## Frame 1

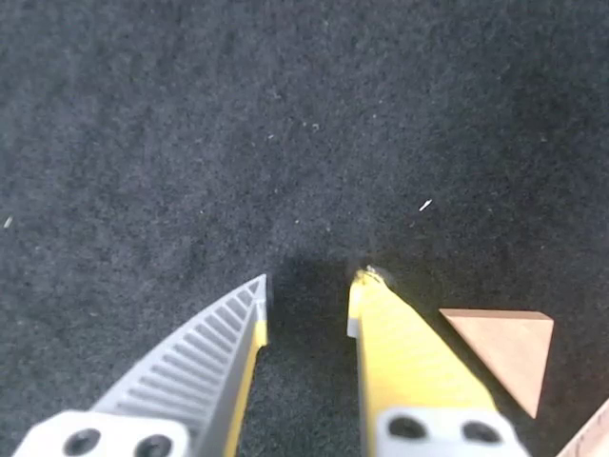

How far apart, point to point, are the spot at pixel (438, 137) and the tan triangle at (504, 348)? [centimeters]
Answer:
approx. 6.7 cm
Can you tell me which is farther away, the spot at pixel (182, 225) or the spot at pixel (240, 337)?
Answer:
the spot at pixel (182, 225)
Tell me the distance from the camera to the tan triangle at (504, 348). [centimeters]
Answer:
approx. 13.3 cm
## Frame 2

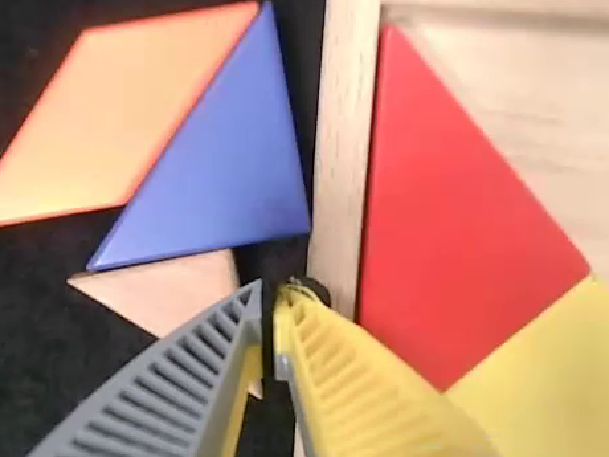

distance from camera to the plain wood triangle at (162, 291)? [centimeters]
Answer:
approx. 12.3 cm
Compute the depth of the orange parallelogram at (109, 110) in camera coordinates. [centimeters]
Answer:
approx. 11.5 cm
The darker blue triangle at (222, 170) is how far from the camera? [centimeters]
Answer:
approx. 11.8 cm
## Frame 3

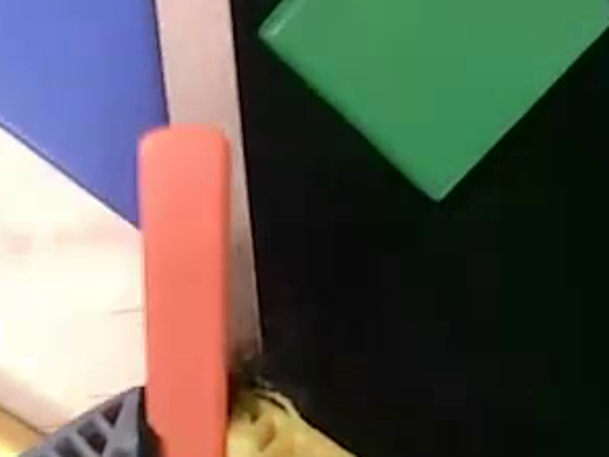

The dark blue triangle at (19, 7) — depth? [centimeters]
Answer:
approx. 12.1 cm
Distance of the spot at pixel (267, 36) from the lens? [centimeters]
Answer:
approx. 12.5 cm
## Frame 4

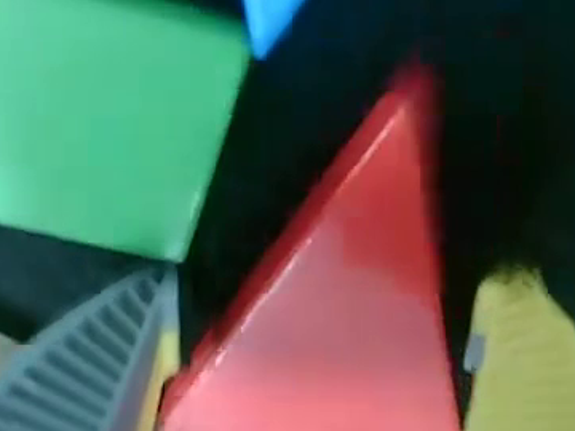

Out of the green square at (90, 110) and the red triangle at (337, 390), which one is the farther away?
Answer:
the red triangle
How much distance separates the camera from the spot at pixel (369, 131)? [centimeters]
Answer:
approx. 9.4 cm
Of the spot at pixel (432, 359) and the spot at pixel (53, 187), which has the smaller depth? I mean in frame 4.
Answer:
the spot at pixel (53, 187)
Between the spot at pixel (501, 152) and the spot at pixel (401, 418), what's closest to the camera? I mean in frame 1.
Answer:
the spot at pixel (401, 418)
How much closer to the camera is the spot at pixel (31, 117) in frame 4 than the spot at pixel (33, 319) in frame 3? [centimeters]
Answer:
5.3 cm
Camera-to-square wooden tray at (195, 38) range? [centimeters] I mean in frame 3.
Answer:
approx. 12.5 cm
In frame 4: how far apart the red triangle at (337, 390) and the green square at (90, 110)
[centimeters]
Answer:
approx. 6.3 cm
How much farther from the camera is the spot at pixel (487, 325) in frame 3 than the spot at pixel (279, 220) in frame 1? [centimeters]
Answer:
2.3 cm
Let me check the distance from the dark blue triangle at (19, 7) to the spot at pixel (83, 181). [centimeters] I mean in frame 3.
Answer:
approx. 2.4 cm
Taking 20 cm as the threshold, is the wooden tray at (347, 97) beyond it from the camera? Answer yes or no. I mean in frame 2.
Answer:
no
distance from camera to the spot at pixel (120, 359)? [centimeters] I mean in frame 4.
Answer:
approx. 9.8 cm
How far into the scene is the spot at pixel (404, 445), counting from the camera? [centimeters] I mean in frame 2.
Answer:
approx. 8.5 cm
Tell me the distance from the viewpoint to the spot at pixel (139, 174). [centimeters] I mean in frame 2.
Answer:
approx. 11.7 cm
